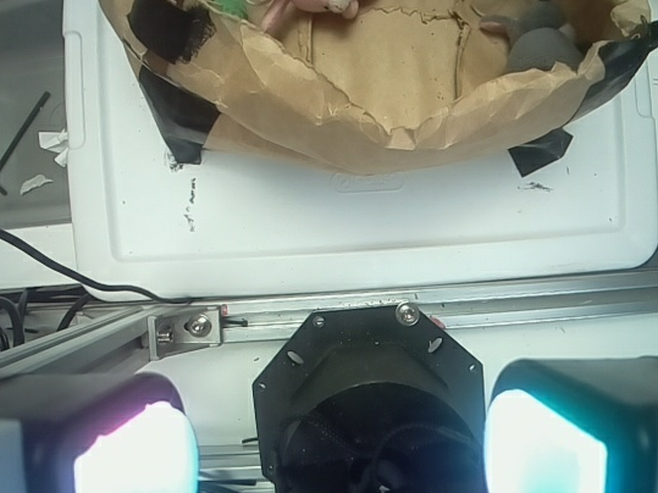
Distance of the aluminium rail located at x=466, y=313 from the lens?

Its depth is about 34.6 cm.

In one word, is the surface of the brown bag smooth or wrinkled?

Wrinkled

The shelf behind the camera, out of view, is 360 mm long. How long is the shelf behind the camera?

360 mm

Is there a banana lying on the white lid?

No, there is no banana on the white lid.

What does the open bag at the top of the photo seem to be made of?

Brown paper

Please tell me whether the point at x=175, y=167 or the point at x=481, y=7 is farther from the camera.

The more distant is the point at x=175, y=167.

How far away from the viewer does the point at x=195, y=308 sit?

Somewhere near 34.8 cm.

